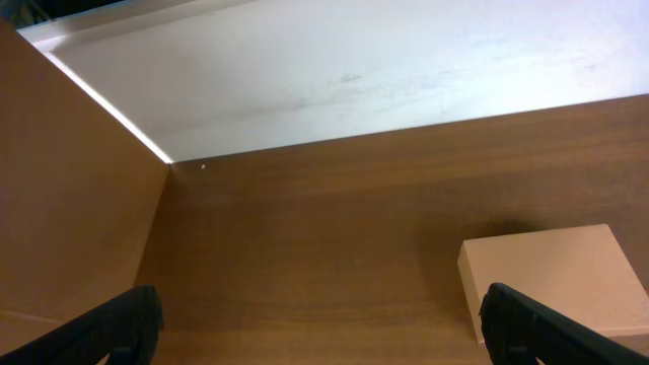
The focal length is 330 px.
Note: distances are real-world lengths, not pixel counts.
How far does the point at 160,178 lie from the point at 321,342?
0.601m

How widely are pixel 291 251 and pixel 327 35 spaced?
0.418 metres

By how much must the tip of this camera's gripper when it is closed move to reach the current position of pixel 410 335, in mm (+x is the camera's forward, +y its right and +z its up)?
(448, 140, -218)

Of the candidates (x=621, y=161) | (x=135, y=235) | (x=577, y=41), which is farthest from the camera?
(x=135, y=235)

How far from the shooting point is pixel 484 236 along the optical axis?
600 mm

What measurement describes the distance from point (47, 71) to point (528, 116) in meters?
0.967

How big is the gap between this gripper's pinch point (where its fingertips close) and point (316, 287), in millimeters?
554

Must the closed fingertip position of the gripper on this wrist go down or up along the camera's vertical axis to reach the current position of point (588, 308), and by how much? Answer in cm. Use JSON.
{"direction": "down", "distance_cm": 12.6}

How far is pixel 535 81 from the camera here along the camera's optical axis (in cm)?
65.1

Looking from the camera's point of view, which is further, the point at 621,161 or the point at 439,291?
the point at 621,161

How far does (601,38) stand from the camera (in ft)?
1.867

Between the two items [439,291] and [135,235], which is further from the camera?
[135,235]

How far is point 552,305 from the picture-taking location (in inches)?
16.67

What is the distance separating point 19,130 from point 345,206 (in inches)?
23.29

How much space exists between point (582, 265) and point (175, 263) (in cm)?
74.3

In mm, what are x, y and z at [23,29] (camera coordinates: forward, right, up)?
(608, -563, 285)

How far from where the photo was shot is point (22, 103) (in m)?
0.555

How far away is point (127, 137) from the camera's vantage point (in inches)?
30.67

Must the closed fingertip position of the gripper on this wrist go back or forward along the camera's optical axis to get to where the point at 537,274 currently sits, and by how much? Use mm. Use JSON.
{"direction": "forward", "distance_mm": 355}

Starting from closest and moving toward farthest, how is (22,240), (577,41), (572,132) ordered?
1. (22,240)
2. (577,41)
3. (572,132)

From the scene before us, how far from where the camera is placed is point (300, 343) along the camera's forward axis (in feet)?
1.897

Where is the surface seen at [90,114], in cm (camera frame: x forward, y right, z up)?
(68.6, -49.6, 14.5)

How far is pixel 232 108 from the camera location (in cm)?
73.3

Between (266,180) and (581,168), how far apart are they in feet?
2.148

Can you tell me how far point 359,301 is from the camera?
591 millimetres

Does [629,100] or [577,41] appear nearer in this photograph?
[577,41]

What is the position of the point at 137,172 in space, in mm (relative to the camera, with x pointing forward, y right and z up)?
(794, -459, 25)
